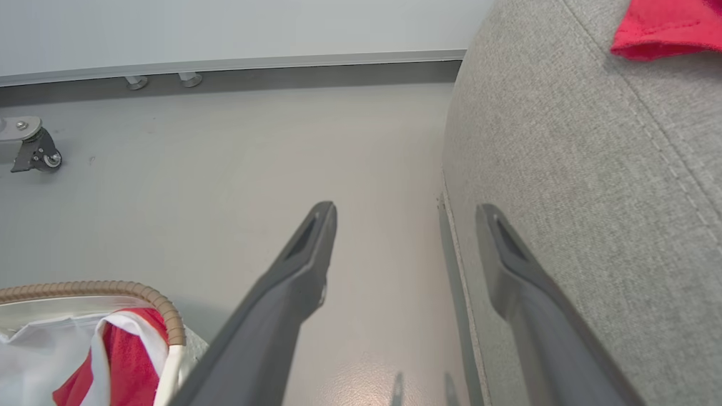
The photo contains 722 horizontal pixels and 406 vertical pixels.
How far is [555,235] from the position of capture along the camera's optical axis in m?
0.154

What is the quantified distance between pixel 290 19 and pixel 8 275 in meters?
0.512

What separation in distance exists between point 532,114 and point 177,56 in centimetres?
57.6

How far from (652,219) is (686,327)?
0.122 feet

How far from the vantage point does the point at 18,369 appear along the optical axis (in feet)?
1.139

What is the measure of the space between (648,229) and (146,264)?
1.727ft

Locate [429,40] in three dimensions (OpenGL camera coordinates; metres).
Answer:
(0.109, 0.260, -0.538)

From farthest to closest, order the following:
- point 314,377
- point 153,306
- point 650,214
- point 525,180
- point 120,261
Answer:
point 120,261, point 314,377, point 153,306, point 525,180, point 650,214

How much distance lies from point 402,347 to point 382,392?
0.048 m

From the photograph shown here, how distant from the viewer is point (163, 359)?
26.7 centimetres

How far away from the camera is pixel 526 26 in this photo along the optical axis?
0.644 ft

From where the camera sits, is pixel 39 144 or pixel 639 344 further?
pixel 39 144

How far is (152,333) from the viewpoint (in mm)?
270

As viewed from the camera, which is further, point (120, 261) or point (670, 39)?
point (120, 261)

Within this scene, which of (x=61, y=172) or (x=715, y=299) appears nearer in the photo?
(x=715, y=299)

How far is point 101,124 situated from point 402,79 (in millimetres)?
530

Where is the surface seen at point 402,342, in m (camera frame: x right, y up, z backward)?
(0.048, -0.156, -0.397)

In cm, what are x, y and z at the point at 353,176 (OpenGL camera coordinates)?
(-1.0, 3.9, -52.3)

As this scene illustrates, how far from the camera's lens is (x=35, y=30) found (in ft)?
1.716

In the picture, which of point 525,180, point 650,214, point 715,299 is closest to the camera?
point 715,299

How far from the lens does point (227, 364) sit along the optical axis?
65mm

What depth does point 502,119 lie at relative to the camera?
0.664 feet

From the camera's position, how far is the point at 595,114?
5.71 inches
